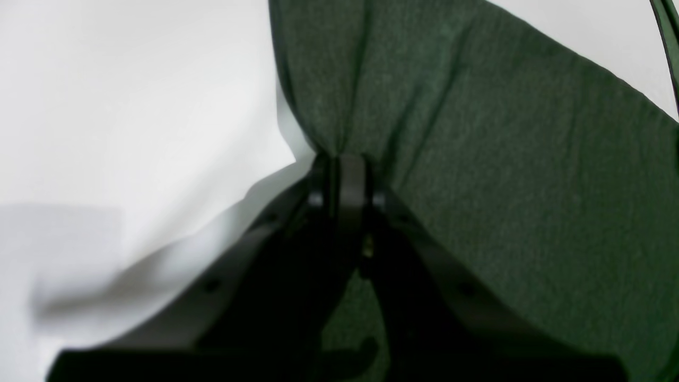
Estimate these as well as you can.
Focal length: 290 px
Input: How much farther into the scene does point x=480, y=236 lie than point x=104, y=162?
(A) 8.6 cm (B) 23.0 cm (C) 14.0 cm (D) 5.2 cm
Output: D
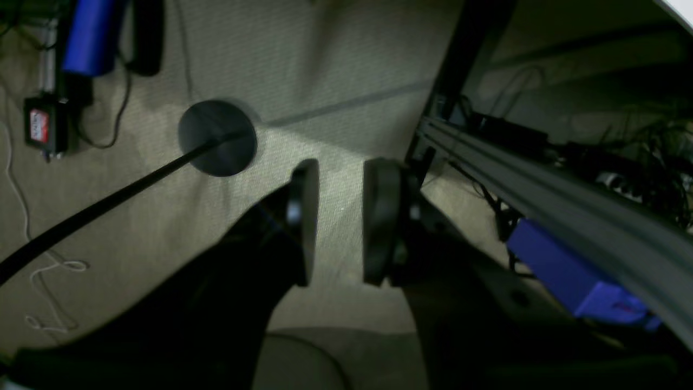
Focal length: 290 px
Input: How much farther into the scene does point x=434, y=227 lie than point x=490, y=292? Report lengths in centimetres.
Output: 2.3 cm
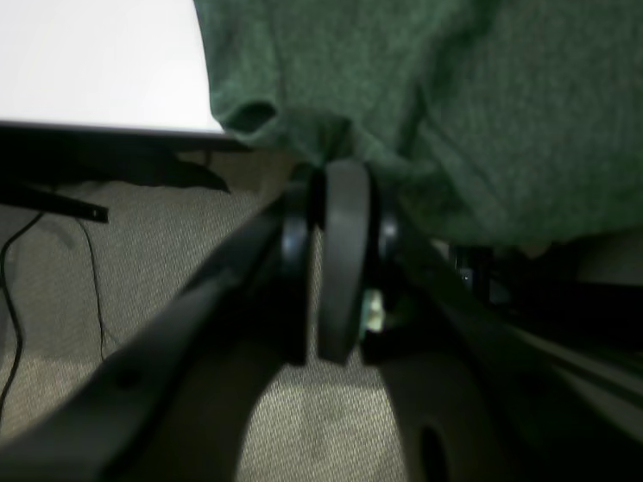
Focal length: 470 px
Input: How much farther into the scene does point x=71, y=331 lie than point x=614, y=140?
(A) 36.0 cm (B) 68.8 cm
Output: B
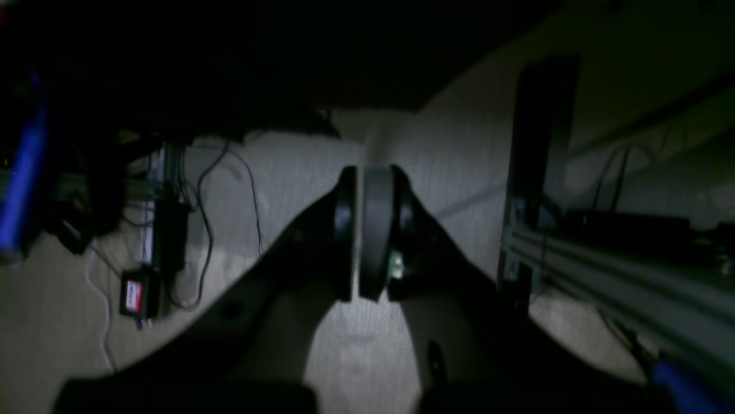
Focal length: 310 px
Input: How much farther into the scene does point x=14, y=288 lie than point x=504, y=119?
(A) 37.8 cm (B) 25.7 cm (C) 55.5 cm
Output: A
